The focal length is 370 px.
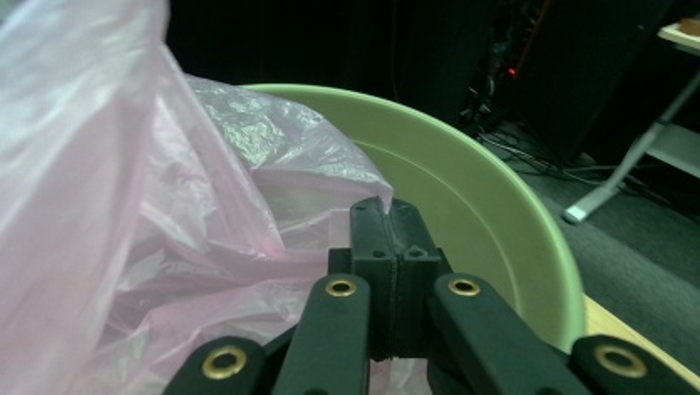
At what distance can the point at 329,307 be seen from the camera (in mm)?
65

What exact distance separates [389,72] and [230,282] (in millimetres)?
1486

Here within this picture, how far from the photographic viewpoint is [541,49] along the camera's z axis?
1675mm

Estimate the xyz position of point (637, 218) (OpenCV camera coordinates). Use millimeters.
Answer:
(1250, 91, 1574)

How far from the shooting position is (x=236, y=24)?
4.217ft

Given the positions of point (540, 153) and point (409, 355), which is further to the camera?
point (540, 153)

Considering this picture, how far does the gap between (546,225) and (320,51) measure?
145.7 cm

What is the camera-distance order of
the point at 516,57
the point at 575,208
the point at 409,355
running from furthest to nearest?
1. the point at 516,57
2. the point at 575,208
3. the point at 409,355

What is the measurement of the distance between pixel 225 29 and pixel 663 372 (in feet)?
4.753

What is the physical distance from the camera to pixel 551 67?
5.304 ft

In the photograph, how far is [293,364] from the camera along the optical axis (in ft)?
0.171

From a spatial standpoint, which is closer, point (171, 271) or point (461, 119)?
point (171, 271)

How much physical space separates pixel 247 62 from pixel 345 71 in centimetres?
39.2

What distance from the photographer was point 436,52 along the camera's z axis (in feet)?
4.608

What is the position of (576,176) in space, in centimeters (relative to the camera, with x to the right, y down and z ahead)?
(108.8, -10.1, 173.8)

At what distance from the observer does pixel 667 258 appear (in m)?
1.409

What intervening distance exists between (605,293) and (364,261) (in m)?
1.487

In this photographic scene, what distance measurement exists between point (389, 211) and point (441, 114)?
1.535m

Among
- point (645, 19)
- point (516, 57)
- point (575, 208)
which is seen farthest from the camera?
point (516, 57)

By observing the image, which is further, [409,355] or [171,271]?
[171,271]

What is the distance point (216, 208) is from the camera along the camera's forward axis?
0.136 metres

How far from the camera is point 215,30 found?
1258mm

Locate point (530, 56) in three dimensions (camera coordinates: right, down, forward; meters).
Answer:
(0.866, -0.682, 1.746)
